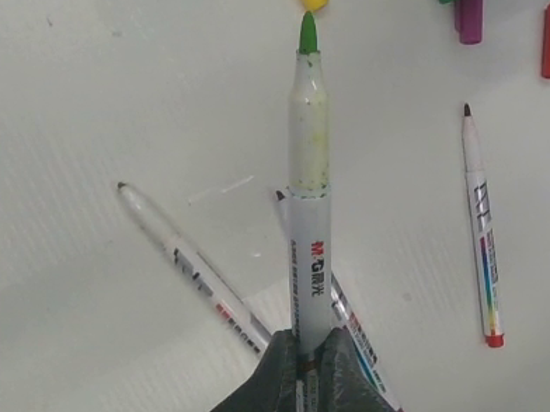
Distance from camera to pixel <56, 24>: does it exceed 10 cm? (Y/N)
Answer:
Y
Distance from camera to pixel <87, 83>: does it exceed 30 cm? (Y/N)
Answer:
N
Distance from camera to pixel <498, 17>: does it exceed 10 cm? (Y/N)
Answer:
Y
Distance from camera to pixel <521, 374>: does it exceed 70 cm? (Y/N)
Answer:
N
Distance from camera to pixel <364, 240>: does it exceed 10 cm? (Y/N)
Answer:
Y
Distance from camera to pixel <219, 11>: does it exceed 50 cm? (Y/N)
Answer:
N
